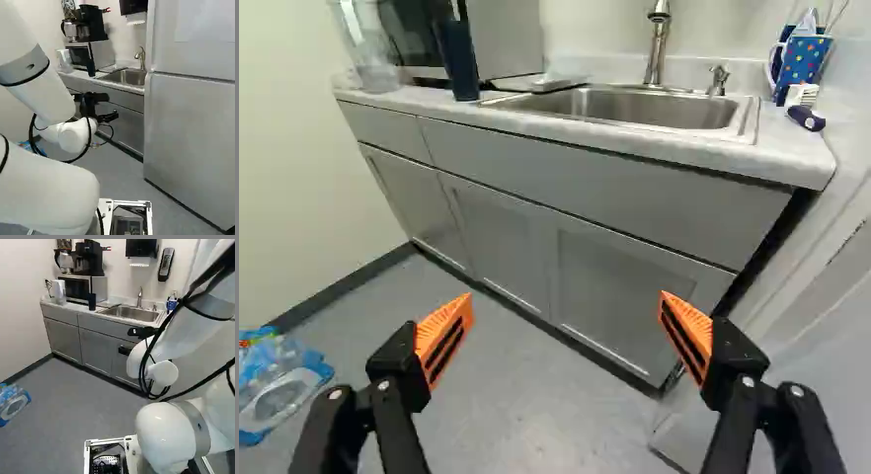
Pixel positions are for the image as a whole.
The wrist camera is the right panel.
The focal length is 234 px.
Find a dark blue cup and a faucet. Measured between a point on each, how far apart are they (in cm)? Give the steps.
Dark blue cup: pixel (457, 59), depth ≈ 56.7 cm
Faucet: pixel (658, 42), depth ≈ 66.2 cm
Offset across the image ≈ 55.1 cm
Depth offset = 66.2 − 56.7 = 9.5 cm
Straight-line distance = √(offset across the image² + depth offset²) = √(55.1² + 9.5²) = 55.9 cm
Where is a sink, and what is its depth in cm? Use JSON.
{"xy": [653, 107], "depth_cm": 73.4}
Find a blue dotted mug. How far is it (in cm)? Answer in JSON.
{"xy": [804, 61], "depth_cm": 50.5}
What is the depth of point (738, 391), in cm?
10.0
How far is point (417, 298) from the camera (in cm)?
112.9
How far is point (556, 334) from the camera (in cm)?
97.2
